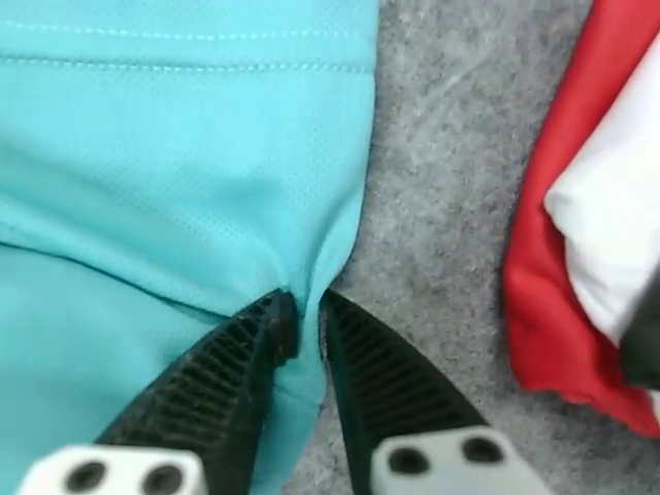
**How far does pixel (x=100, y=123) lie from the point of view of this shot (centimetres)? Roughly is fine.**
Estimated at 11 centimetres.

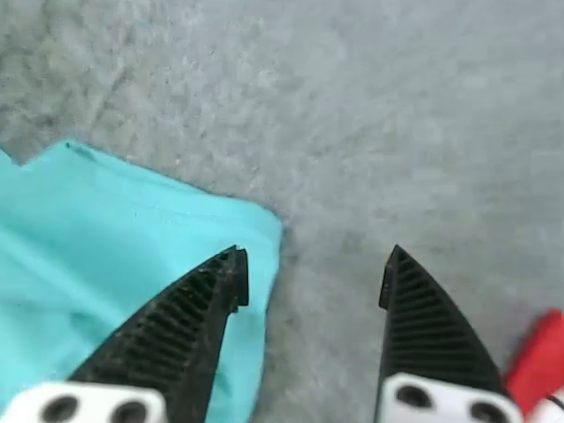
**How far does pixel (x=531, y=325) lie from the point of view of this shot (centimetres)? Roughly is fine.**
Estimated at 22 centimetres.

